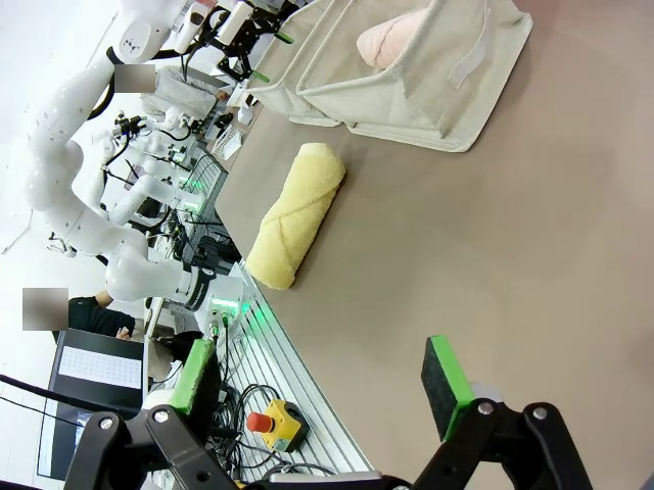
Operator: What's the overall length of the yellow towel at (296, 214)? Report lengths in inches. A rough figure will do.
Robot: 9 inches.
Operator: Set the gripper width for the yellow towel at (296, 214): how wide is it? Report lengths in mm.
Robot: 78 millimetres.
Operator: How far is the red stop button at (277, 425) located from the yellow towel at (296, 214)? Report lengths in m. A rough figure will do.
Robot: 0.39 metres.
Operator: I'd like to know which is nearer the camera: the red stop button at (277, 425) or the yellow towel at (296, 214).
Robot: The yellow towel.
